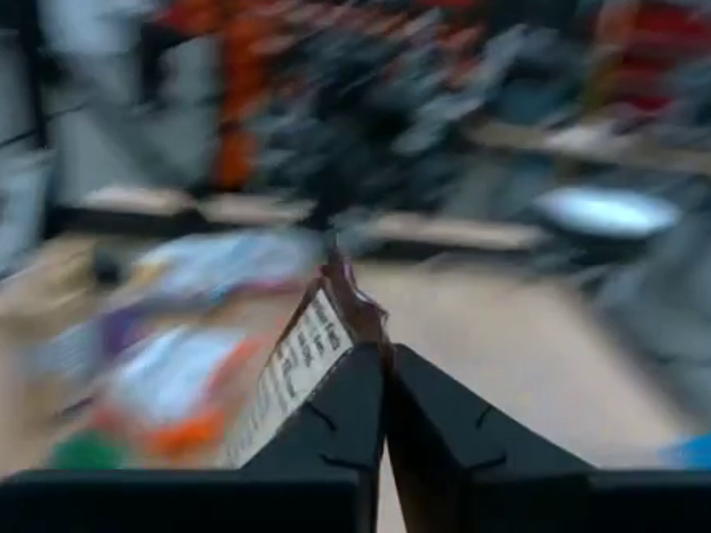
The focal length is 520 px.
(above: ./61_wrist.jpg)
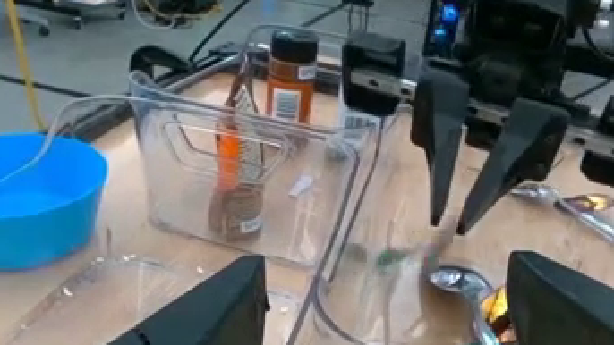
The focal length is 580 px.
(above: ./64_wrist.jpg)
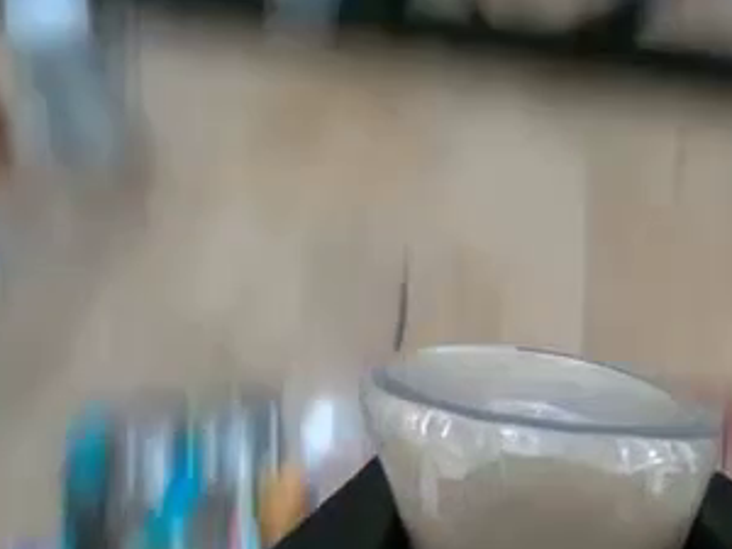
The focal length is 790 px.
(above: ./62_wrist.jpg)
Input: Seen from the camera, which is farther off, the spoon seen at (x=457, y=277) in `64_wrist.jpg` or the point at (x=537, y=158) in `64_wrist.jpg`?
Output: spoon seen at (x=457, y=277) in `64_wrist.jpg`
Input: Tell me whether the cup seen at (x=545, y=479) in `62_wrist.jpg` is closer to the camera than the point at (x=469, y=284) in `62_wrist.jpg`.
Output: yes
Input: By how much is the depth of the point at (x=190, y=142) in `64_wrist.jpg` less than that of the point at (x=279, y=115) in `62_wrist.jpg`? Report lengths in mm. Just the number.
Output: 185
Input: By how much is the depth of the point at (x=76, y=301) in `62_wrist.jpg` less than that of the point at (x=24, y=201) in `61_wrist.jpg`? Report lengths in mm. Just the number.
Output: 139
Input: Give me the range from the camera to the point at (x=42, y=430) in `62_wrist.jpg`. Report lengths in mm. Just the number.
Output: 401
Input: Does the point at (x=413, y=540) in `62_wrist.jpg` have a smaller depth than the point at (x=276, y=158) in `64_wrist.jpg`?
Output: yes
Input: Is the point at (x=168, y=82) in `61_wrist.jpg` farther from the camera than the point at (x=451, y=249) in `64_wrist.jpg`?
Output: yes
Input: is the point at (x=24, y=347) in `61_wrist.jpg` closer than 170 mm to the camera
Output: no
